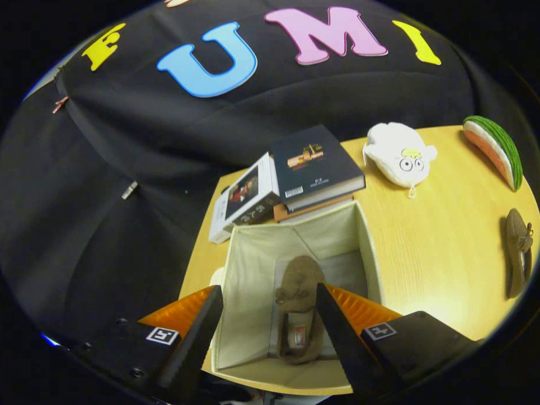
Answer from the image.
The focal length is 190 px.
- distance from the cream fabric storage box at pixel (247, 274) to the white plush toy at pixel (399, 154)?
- 41.7cm
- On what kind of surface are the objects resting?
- The objects are resting on a light, wood-coloured tabletop.
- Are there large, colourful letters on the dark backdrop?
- Yes, there are.
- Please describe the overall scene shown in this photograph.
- A gripper with dark jaws and orange parts reaches towards an open cream box containing a brown shoe. Around the box are books, a white plush toy, a watermelon-slice-shaped item and another brown shoe. Colourful letters are displayed on black fabric in the background.
